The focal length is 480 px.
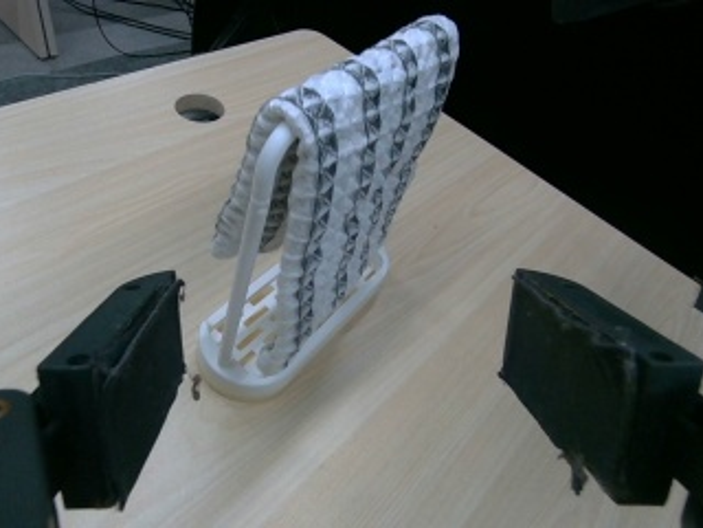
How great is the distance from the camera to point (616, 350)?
0.233ft

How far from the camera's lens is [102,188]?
36.6 cm

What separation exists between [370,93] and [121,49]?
1752 mm

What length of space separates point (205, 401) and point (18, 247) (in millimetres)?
174

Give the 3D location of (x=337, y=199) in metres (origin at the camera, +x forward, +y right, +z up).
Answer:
(0.190, -0.006, 0.026)

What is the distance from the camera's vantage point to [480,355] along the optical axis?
1.197ft

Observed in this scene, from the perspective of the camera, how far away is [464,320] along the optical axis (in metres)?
0.382

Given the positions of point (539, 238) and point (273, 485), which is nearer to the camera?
point (273, 485)

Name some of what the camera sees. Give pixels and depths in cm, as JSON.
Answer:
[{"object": "towel", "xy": [341, 185], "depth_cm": 18.9}]

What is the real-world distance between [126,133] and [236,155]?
0.100m

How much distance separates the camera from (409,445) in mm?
304

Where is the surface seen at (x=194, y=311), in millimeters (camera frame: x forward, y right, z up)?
(320, -108, -32)

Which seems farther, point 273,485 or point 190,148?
point 190,148

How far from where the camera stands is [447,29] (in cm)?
23.6

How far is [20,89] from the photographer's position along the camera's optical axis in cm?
132.2

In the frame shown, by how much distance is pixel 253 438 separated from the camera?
278 mm

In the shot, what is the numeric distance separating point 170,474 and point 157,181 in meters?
0.237

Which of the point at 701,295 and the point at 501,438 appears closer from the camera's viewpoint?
the point at 501,438
